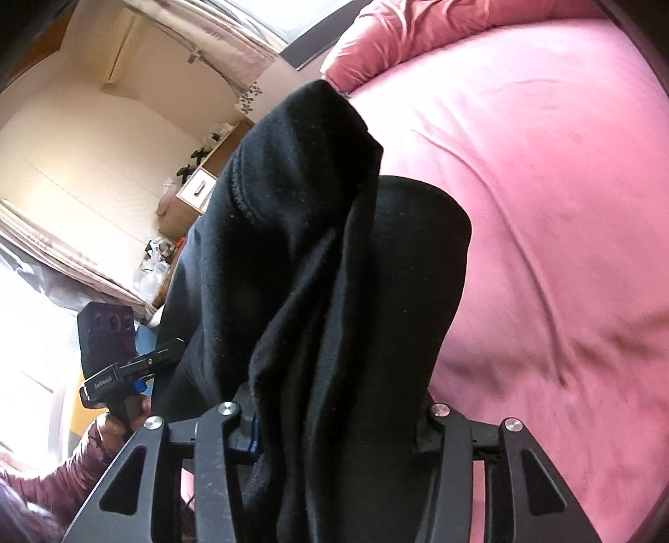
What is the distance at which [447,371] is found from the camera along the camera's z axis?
156 millimetres

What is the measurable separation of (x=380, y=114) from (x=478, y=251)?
423mm

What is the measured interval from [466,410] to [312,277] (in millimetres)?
132

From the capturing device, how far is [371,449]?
0.071m

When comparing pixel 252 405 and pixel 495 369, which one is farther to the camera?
pixel 495 369

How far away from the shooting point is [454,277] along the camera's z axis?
9.4cm

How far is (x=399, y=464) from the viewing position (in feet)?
0.227

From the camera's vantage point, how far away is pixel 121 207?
130.3 centimetres

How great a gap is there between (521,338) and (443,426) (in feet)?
0.327

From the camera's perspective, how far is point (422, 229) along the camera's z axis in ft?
0.299

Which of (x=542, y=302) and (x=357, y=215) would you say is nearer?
(x=357, y=215)

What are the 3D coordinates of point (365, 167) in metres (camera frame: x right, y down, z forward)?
(0.011, -0.040, 0.077)

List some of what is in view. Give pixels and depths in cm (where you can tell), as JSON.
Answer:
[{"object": "pants", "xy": [334, 272], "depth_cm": 7.9}, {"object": "bright window", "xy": [29, 334]}, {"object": "wooden dresser", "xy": [200, 188], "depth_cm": 134.2}]

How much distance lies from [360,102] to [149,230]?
163.4 centimetres

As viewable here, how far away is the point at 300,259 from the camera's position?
0.276ft

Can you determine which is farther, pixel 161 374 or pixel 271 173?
pixel 161 374

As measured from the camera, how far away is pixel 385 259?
88mm

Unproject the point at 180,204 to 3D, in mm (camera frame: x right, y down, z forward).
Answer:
(-889, -515, 1280)
